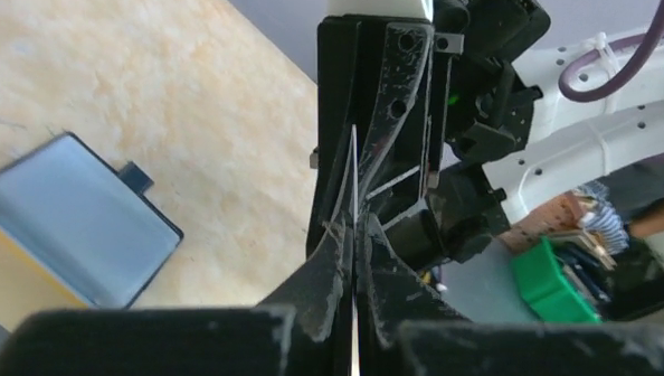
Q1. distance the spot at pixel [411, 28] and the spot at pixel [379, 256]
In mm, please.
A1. 158 mm

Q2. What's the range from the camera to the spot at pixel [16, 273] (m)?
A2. 0.245 m

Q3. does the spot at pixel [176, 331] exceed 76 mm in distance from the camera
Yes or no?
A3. no

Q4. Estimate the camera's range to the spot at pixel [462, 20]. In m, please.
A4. 0.299 m

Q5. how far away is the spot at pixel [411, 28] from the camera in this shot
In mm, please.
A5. 230 mm

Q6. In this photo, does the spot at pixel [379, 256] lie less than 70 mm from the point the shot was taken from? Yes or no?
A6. no

